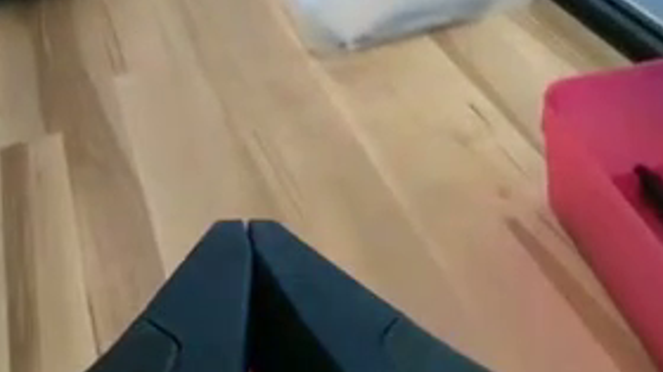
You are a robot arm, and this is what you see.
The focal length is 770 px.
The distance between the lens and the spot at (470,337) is fifteen inches.
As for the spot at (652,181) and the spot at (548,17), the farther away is the spot at (548,17).
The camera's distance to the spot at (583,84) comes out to sixteen inches.
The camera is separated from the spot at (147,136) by twenty inches.
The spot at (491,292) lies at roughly sixteen inches from the camera.
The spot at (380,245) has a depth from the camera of seventeen inches.
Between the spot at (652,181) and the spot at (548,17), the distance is seven inches.
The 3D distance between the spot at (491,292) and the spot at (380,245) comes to two inches.
